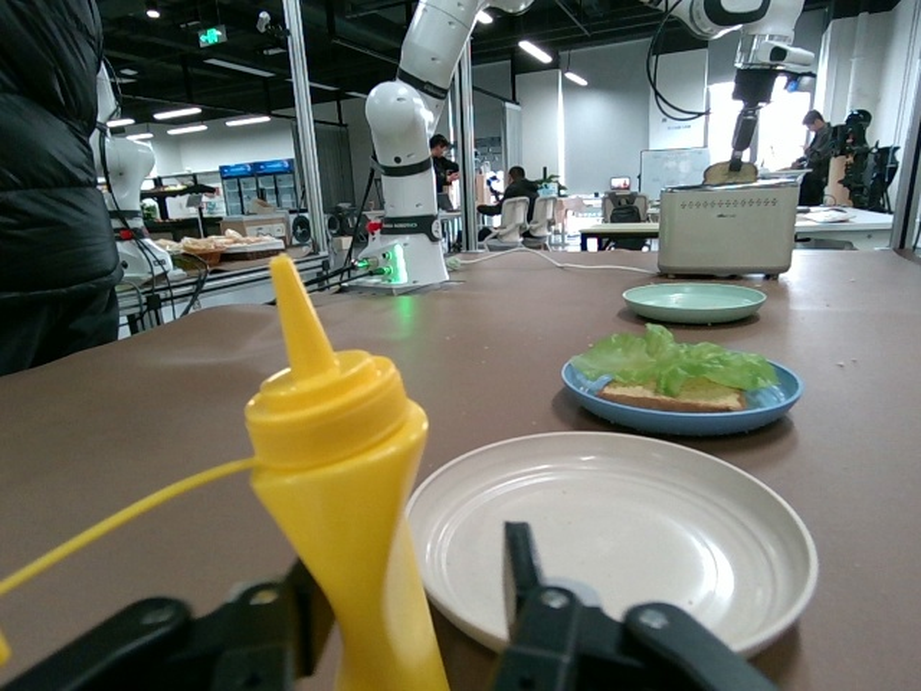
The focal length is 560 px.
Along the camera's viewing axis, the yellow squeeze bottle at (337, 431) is 11.6cm out.
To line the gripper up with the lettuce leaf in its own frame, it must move 1.0cm up.
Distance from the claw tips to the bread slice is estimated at 34.8cm.
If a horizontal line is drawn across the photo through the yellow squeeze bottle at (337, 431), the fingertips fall below it.
